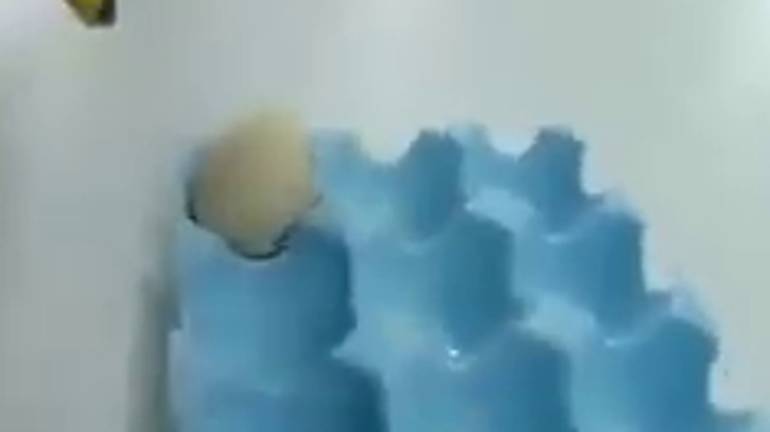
Quick one: is the tan egg under 2.5 inches wide?
Yes
Find the distance between the tan egg and the camera. Use a full sentence.
In this image, the depth of the tan egg is roughly 7.7 inches.
